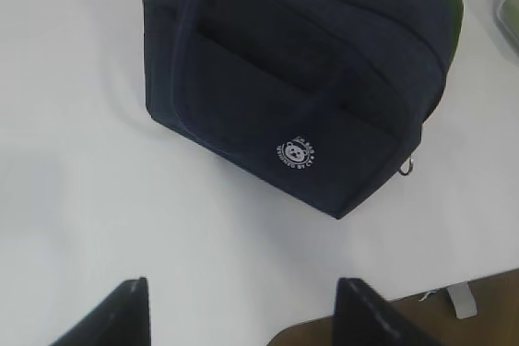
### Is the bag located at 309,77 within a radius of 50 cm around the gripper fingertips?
Yep

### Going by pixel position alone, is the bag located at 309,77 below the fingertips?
Nope

